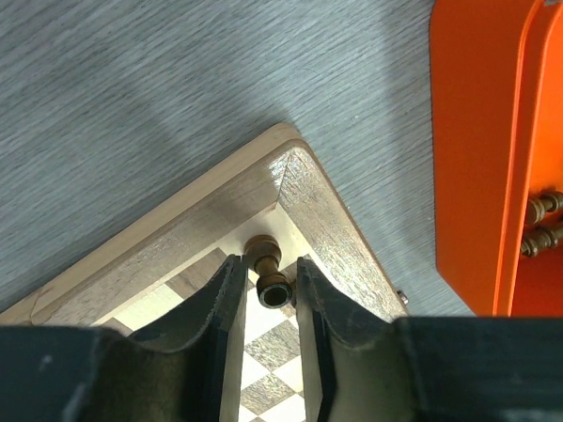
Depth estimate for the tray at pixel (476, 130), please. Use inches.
5.9
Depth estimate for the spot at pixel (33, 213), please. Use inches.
6.3
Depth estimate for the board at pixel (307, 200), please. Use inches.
6.3
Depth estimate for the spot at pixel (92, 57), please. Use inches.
5.4
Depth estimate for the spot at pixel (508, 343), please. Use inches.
1.3
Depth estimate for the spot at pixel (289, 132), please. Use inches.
6.0
